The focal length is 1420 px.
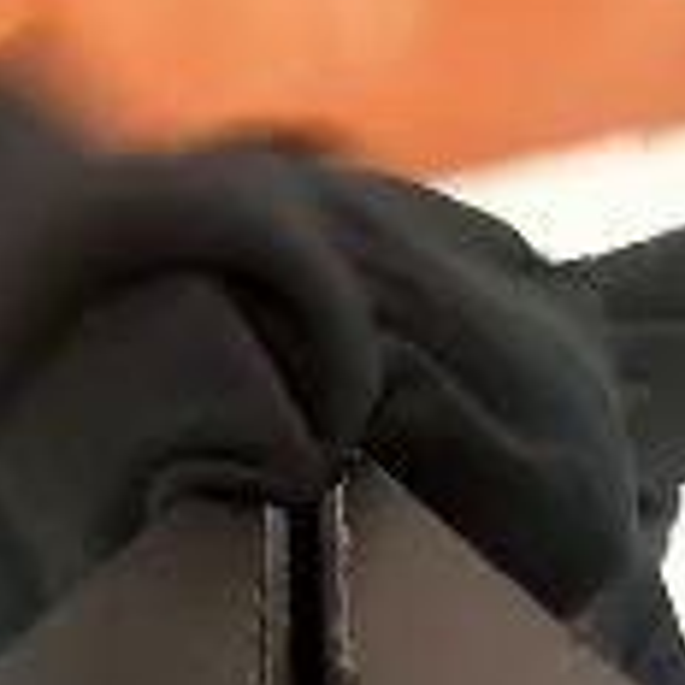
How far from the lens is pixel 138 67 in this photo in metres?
0.910

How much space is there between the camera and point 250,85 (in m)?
0.949

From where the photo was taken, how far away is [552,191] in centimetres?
103.5

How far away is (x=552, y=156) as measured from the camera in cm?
106.4

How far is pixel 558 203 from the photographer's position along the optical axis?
1.029 m
